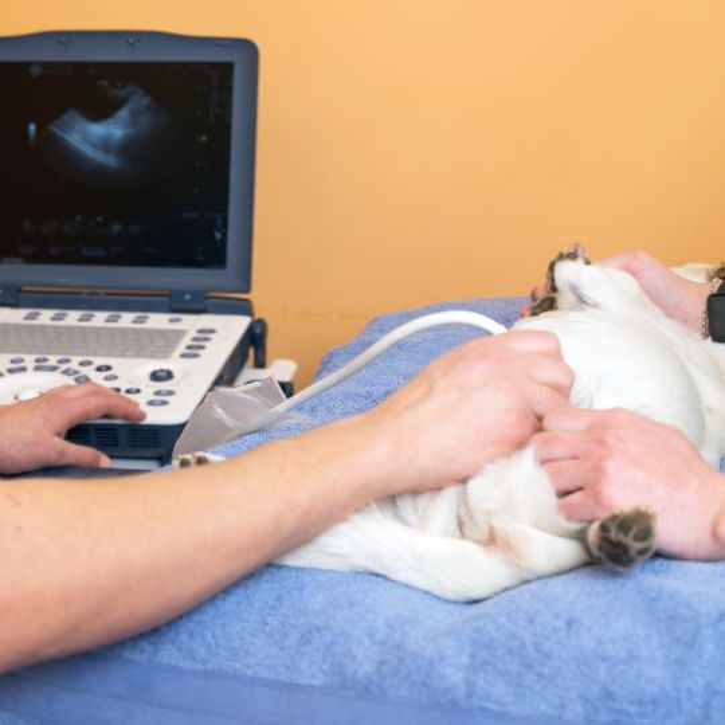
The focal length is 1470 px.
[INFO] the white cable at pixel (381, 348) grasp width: 0.8cm
